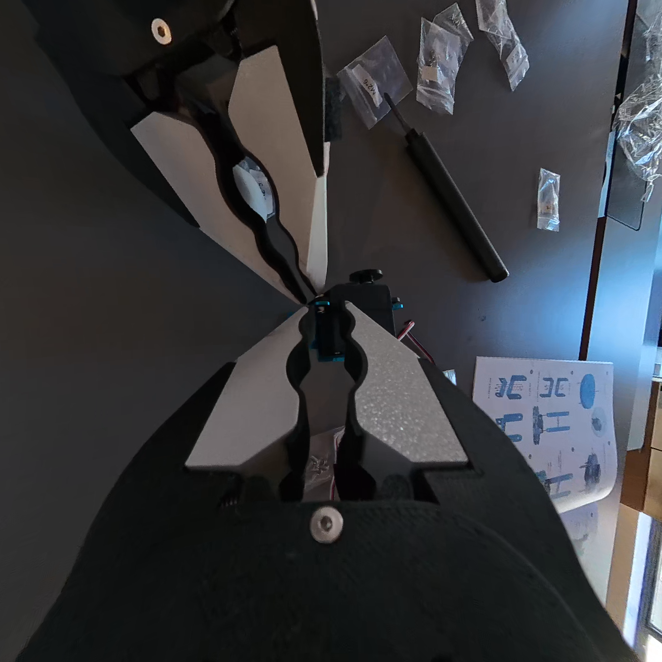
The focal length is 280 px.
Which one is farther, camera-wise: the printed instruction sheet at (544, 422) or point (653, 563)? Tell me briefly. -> Point (653, 563).
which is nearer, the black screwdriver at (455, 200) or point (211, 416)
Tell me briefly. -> The closer one is point (211, 416).
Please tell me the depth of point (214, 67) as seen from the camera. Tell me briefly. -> It's roughly 16.0 centimeters from the lens.
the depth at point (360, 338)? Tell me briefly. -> I'd say 10.6 centimeters.
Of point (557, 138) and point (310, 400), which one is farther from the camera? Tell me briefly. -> point (557, 138)
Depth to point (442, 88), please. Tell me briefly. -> Maybe 23.7 centimeters.
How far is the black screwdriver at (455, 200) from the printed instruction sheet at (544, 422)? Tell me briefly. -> It comes to 28.4 centimeters.
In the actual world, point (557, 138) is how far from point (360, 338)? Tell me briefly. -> Around 38.4 centimeters, point to point.
